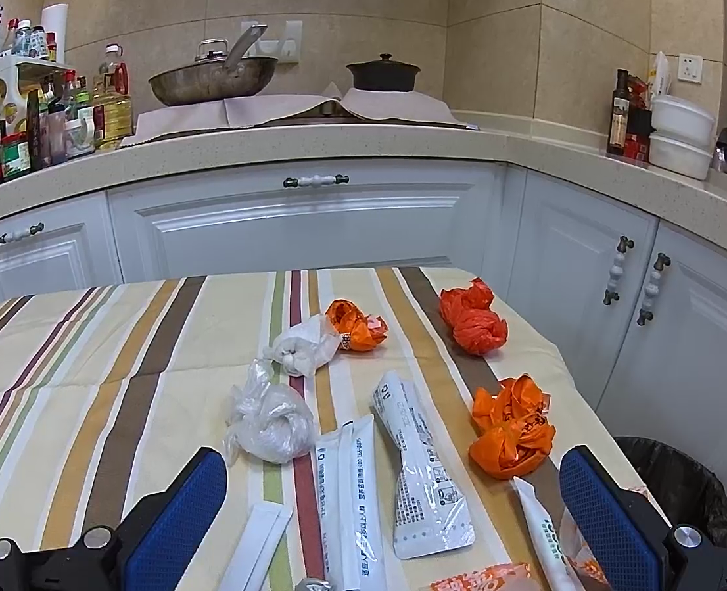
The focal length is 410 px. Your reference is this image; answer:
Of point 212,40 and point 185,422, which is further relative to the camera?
point 212,40

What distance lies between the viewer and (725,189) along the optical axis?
0.699m

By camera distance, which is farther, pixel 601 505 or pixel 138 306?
pixel 138 306

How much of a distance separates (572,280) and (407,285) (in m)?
0.379

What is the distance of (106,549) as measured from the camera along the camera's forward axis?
57mm

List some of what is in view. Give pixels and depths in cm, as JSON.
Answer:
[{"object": "table", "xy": [64, 375], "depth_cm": 31.6}]

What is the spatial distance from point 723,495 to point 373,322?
526 millimetres

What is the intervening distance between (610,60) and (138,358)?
4.053ft

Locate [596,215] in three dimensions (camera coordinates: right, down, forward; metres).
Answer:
(0.391, -0.145, 0.600)

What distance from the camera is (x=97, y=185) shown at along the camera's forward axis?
0.585 meters

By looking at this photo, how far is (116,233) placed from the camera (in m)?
0.646

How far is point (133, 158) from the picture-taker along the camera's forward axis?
589 millimetres

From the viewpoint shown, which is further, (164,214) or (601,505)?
(164,214)

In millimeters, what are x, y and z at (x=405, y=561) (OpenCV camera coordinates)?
(20, 138, 177)

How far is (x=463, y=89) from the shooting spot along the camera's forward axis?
3.713 ft

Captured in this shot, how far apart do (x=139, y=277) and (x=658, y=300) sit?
89.8cm

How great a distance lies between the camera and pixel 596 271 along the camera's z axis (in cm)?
61.5

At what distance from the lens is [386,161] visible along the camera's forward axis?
2.439 ft
